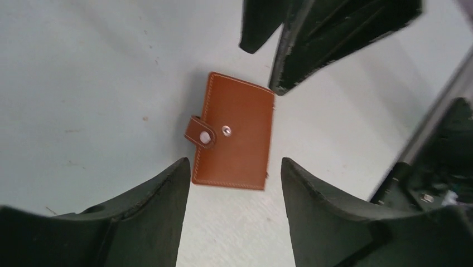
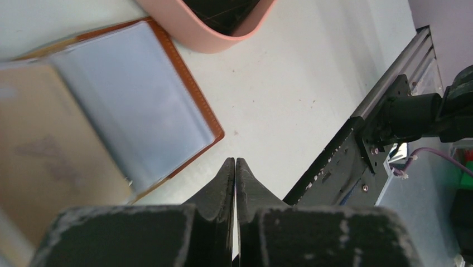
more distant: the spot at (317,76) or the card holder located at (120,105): spot at (317,76)
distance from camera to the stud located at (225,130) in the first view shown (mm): 224
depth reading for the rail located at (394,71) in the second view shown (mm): 406
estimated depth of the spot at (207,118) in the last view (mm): 187
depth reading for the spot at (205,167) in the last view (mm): 191
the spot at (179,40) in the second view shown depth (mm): 172
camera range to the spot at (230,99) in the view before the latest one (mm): 229
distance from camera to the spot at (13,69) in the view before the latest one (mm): 194
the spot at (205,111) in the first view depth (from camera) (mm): 218
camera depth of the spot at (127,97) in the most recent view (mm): 150
